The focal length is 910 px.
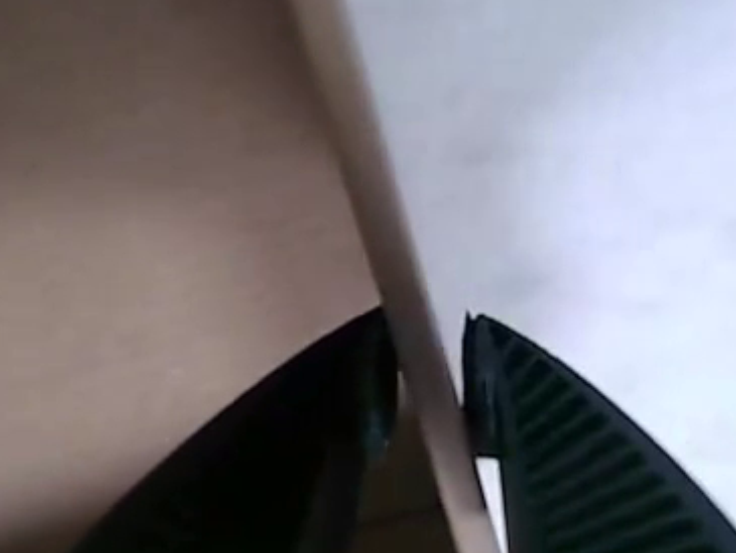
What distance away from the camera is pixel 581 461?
0.10 m

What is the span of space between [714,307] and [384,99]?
74mm

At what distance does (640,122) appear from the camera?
15.4 centimetres

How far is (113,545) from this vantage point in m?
0.09

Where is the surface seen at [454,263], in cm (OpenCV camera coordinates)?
(1.5, -0.2, 16.1)

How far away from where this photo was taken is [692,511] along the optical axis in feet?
0.31

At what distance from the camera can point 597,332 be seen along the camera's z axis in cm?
16.6

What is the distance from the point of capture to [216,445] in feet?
0.36

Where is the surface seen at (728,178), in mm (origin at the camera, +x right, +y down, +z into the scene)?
(65, -18, 157)

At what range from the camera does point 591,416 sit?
111 millimetres

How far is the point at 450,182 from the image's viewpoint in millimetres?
156

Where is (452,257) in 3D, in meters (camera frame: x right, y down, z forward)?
(0.015, -0.003, 0.161)

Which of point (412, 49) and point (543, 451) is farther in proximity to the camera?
point (412, 49)

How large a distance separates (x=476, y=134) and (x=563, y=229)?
2.4 cm

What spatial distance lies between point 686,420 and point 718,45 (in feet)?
0.24

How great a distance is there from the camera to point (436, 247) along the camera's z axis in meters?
0.16

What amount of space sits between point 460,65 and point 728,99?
0.05 meters

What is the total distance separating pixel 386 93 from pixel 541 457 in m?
0.07

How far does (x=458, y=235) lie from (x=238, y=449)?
0.07 meters
